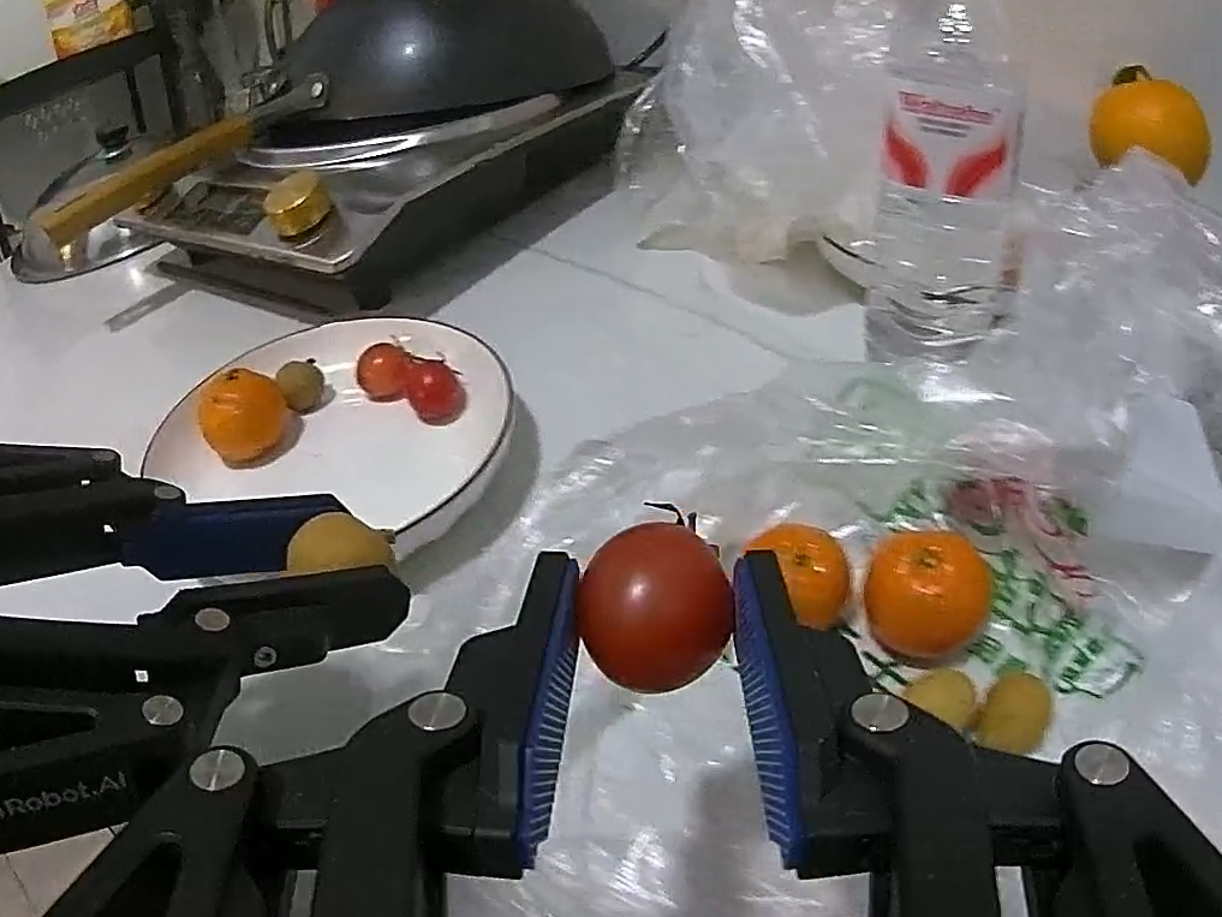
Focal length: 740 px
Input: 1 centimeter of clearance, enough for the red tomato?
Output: nope
